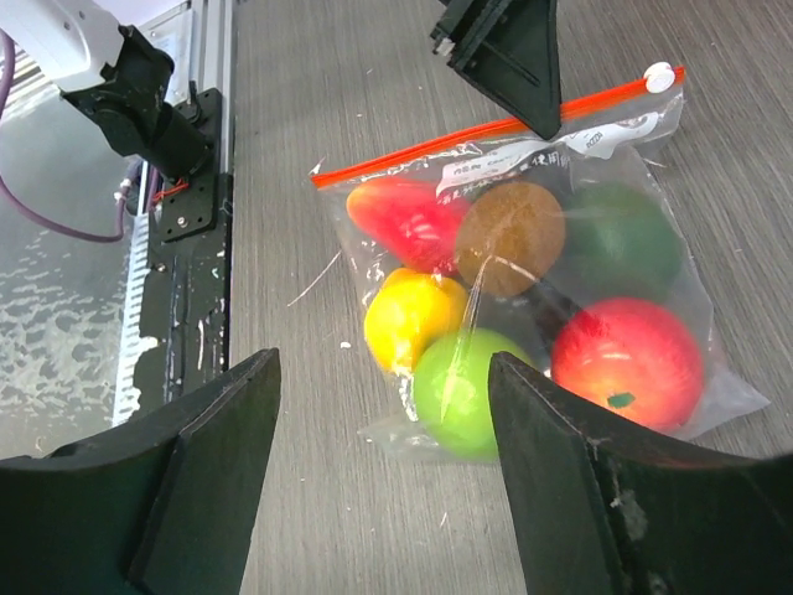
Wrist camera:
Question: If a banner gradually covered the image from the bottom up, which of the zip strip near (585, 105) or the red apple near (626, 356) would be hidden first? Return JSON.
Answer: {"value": "the red apple"}

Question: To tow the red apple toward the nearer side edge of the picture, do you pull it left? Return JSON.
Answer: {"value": "no"}

